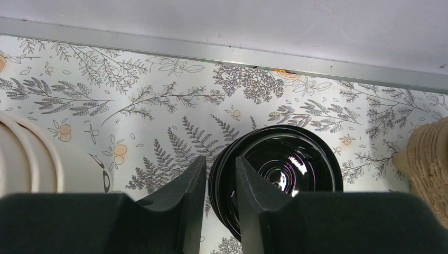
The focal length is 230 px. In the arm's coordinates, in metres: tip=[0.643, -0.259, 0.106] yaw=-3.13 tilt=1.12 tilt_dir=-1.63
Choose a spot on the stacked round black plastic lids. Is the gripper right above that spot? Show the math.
Stacked round black plastic lids: at (286, 175)
Where the gripper would land: (221, 158)
Offset right in the image ≈ 0.049 m
Offset up in the image ≈ -0.011 m
Image right, in the arm's axes = (cos(yaw), sin(yaw)) = (cos(-3.13), sin(-3.13)) = (-1.000, -0.012)
Image up, in the arm's axes = (-sin(yaw), cos(yaw)) = (0.012, -1.000)
Move = offset right × image right + offset up × image up = 0.049 × (-1.000, -0.012) + (-0.011) × (0.012, -1.000) = (-0.049, 0.010) m
Goal = tip + move = (0.643, -0.259) + (-0.049, 0.010) = (0.594, -0.249) m
Distance to move = √((-0.049)² + 0.010²) = 0.050 m
Lined up (within 0.02 m)? 0.050 ≥ 0.02, so no
